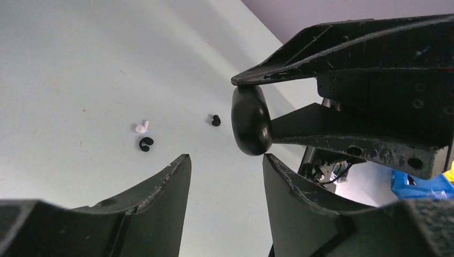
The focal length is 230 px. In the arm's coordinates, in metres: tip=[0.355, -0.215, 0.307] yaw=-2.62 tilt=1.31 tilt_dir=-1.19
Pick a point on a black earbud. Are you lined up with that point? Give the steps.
Black earbud: pixel (147, 140)
Where the gripper would land if lowered vertically: (141, 201)
Gap right in the image ≈ -0.006 m (as if seen from straight overhead; perspective puts the point's pixel right of the landing spot)
Gap up in the image ≈ 0.106 m
Image right, in the arm's axes = (cos(yaw), sin(yaw)) = (cos(-2.62), sin(-2.62)) = (-0.867, -0.498)
Image up, in the arm's axes = (-sin(yaw), cos(yaw)) = (0.498, -0.867)
Move = gap right · image right + gap up · image up = -0.006 · (-0.867, -0.498) + 0.106 · (0.498, -0.867) = (0.058, -0.089) m
New position = tip + move = (0.355, -0.215) + (0.058, -0.089) = (0.413, -0.304) m
Length of the move = √(0.058² + (-0.089)²) = 0.106 m
Lined up (within 0.02 m)? 0.106 ≥ 0.02, so no
